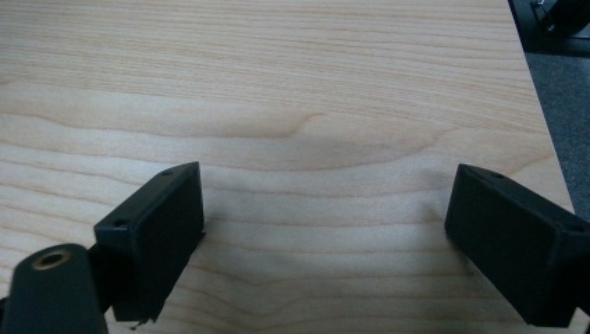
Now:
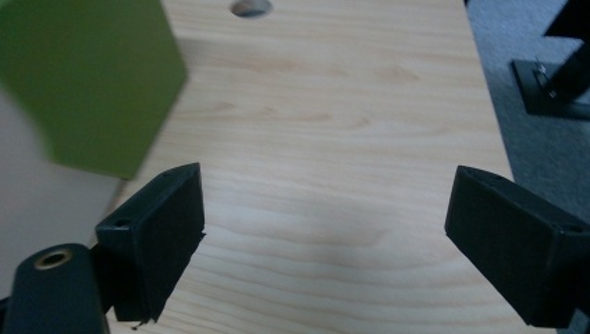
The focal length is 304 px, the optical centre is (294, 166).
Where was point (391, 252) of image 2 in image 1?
[322, 145]
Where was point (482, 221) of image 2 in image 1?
on the gripper
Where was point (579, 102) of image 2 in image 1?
[579, 37]
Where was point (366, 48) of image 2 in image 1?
out of view
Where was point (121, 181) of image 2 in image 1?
out of view
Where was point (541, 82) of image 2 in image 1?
[539, 16]
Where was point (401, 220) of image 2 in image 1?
[342, 99]
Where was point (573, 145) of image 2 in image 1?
[570, 83]
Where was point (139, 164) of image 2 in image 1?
out of view
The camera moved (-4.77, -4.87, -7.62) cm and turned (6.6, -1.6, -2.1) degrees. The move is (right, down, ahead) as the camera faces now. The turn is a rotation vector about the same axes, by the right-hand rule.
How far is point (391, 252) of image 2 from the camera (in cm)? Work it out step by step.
Match in image 1: (322, 145)
Lens distortion: small
Without the rotation = (322, 145) rotated by (-6.6, 1.6, 2.1) degrees = (331, 181)
Disparity in y = 181 - 252 = -71 px
Pixels from centre = 181 - 166 = 15 px
Depth = (focal length * move down - pixels from centre * move ahead) / disparity = (304 * (-4.87) - 15 * (-7.62)) / (-71) = (-1480.48 - (-114.3)) / (-71) = -1366.18 / (-71) = 19.2 cm
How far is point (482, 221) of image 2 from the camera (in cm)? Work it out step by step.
Match in image 1: it moves with the camera, so can't triangulate
Estimated depth ≈ 7.7 cm
